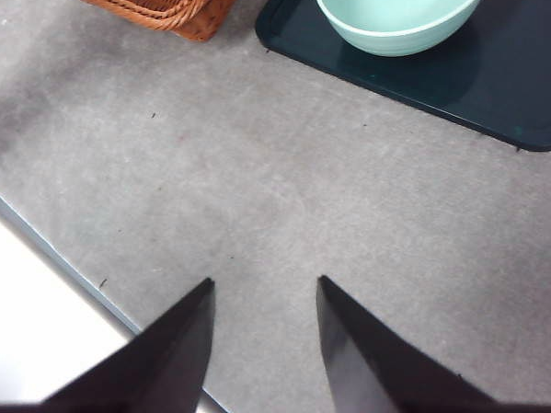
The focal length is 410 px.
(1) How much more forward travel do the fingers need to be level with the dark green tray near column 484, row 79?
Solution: Around 20.2 centimeters to go.
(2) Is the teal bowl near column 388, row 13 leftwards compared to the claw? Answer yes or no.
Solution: No.
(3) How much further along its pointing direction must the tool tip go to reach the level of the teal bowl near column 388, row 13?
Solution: Estimated 26.1 centimeters.
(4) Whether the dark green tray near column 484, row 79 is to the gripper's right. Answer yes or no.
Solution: Yes.
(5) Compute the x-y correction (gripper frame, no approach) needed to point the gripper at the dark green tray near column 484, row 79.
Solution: Shift 15.7 centimeters to the right and 3.9 centimeters up.
